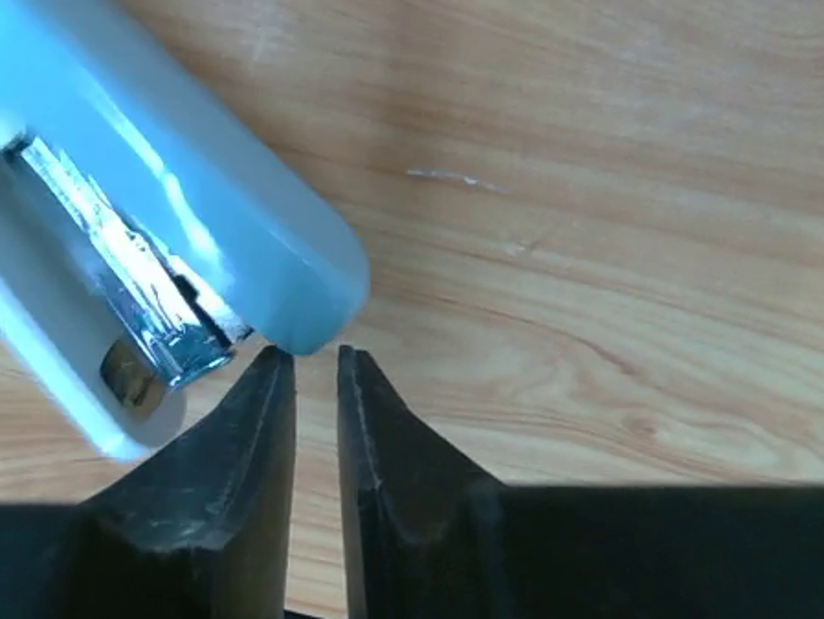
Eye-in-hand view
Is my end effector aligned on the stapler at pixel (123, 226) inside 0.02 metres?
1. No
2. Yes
1
